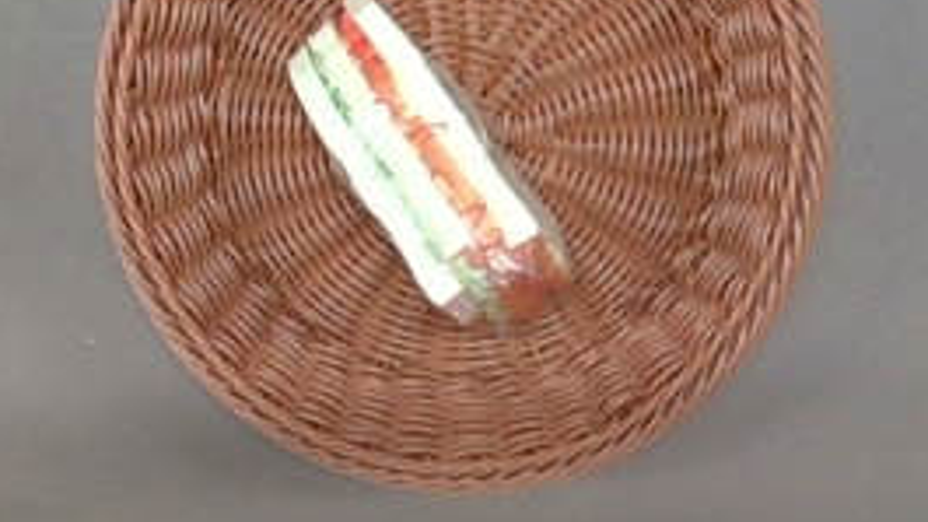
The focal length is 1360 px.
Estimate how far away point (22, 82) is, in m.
0.592
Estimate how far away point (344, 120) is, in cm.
53.2
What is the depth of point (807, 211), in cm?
54.3
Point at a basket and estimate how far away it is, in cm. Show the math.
Location: (250, 257)
Edge pixels: (96, 115), (831, 115)
Apparent span = 831 − 96 = 735 px
True span ≈ 29.2 cm
Distance from the camera = focal length × true span ÷ apparent span = 1360 × 29.2 ÷ 735 = 54.0 cm
